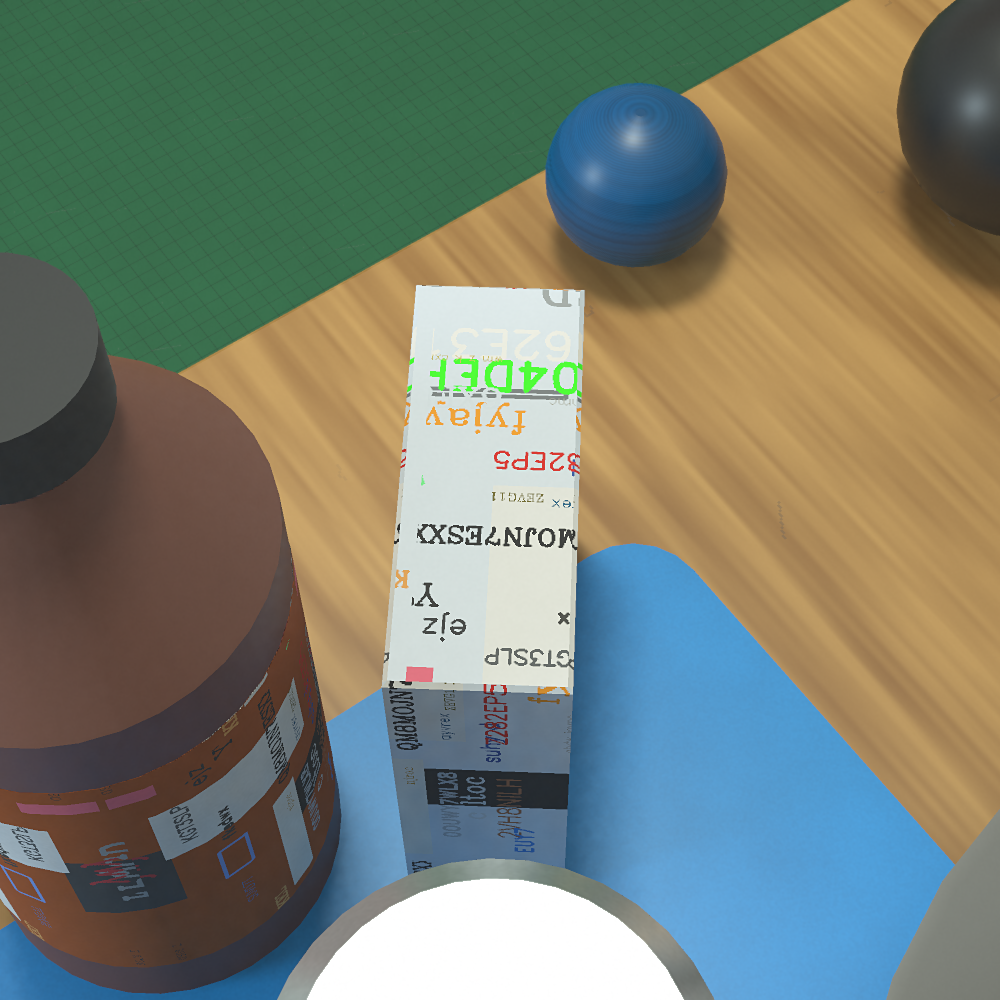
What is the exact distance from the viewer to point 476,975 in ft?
0.711

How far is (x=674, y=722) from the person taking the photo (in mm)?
380

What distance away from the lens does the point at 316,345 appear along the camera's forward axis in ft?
1.409

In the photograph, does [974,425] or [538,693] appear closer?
[538,693]

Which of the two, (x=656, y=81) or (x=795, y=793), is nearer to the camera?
(x=795, y=793)

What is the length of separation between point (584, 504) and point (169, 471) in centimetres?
15.8

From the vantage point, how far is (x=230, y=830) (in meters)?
0.307

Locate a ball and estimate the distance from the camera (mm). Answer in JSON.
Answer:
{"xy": [636, 175], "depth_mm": 408}

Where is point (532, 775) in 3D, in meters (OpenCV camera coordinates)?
(0.005, 0.045, 0.319)

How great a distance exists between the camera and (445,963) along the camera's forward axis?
0.218 metres

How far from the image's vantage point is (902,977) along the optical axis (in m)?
0.335

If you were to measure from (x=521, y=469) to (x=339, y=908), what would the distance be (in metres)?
0.099

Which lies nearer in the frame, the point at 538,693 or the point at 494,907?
the point at 494,907

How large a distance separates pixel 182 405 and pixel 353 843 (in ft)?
0.401

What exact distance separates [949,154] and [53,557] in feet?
0.772

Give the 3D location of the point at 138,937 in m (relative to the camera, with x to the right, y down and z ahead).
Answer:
(-0.061, 0.073, 0.327)

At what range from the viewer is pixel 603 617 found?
1.287ft

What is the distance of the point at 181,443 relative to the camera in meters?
0.267
